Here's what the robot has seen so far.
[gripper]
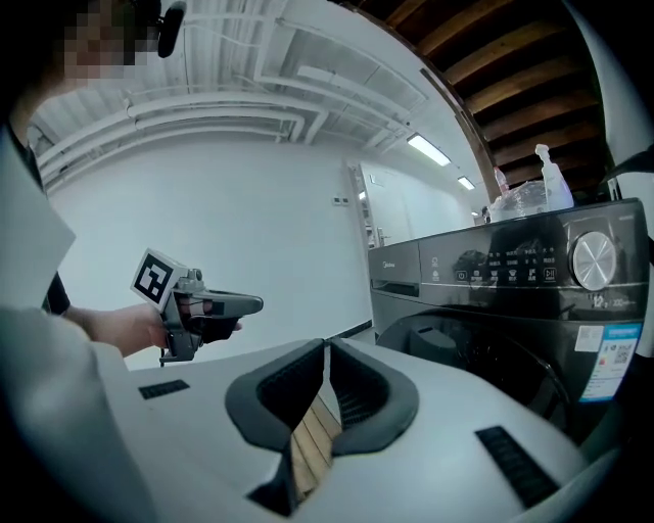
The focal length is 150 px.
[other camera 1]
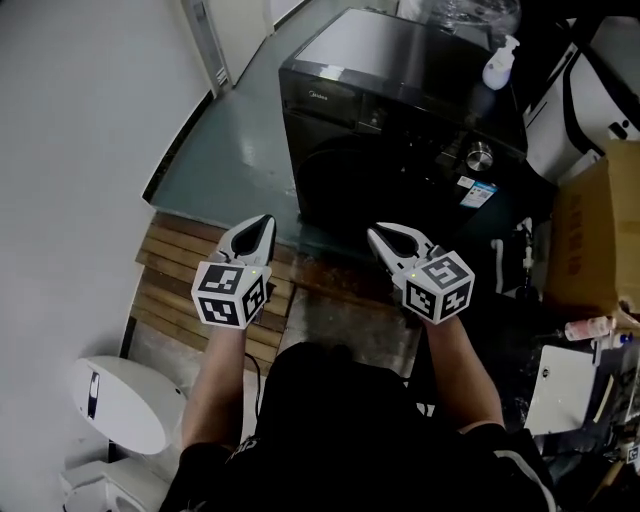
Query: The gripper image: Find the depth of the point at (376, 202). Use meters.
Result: 1.74 m.
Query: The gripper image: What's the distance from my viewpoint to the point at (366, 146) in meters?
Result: 1.78 m.
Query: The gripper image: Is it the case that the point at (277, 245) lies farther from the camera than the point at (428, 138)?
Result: Nope.
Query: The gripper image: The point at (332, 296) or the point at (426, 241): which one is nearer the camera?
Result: The point at (426, 241).
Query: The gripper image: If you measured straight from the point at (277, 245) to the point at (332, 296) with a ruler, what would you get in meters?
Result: 0.73 m.
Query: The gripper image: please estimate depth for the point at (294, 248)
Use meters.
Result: 1.39 m.
